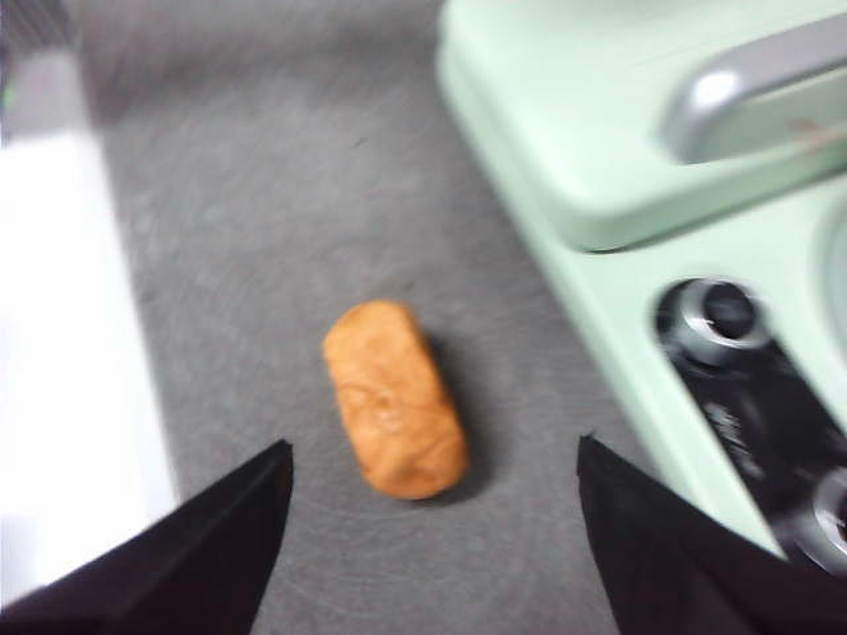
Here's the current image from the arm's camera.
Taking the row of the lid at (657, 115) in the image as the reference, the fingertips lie below it.
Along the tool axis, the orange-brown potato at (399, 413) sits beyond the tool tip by 11.7 cm.
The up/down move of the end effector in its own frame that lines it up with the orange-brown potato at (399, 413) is 5.9 cm down.
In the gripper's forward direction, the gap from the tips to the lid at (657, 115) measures 17.7 cm.
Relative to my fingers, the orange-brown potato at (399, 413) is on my left.
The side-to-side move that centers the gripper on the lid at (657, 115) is 9.9 cm to the right.
